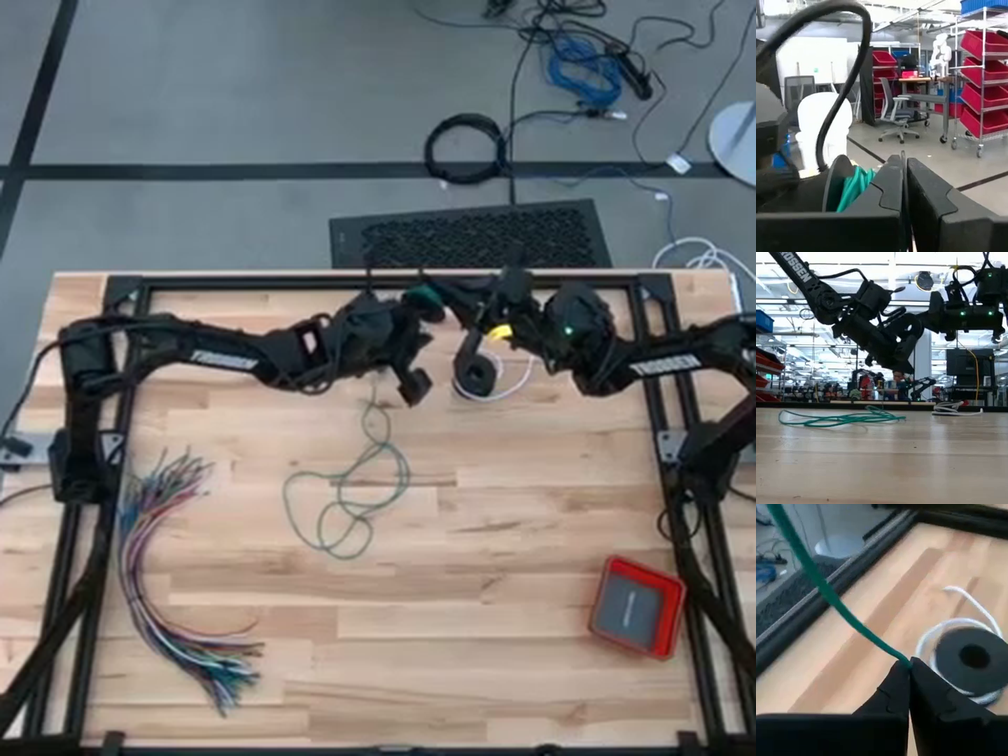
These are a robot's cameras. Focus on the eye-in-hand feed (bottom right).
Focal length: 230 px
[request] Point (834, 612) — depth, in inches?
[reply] 11.1 in
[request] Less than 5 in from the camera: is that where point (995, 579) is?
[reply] No
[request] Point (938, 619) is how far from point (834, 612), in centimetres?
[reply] 12.7 cm
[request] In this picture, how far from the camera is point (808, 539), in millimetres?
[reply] 1949 mm
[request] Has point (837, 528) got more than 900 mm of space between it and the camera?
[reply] Yes
